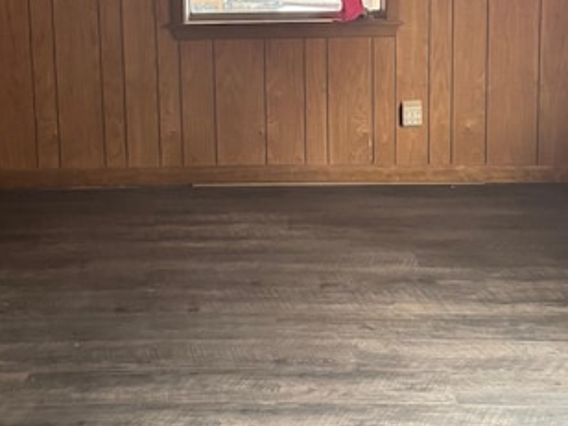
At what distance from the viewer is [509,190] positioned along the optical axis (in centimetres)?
555

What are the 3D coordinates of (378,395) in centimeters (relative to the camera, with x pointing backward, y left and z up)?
(-334, -24, -45)

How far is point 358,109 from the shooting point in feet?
18.6

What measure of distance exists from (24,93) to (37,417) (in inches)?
105

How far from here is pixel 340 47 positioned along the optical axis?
5606 mm

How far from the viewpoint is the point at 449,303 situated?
13.3ft

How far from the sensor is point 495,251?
463 centimetres

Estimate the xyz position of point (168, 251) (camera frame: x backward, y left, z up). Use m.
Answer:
(-4.68, 0.40, -0.13)

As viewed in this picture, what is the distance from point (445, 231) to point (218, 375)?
1.65 meters

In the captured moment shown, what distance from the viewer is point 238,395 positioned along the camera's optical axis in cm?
336

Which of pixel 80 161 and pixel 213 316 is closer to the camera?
pixel 213 316

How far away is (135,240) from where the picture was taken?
483cm

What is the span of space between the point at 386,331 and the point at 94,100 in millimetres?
2290

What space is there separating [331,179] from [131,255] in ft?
4.40

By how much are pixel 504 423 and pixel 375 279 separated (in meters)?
1.22

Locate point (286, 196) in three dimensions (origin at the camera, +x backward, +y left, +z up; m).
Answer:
(-5.50, -0.01, 0.07)

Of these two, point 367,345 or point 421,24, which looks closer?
point 367,345

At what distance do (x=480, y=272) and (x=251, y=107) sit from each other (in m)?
1.62

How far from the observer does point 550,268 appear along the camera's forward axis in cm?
442

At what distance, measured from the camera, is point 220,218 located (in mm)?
5151
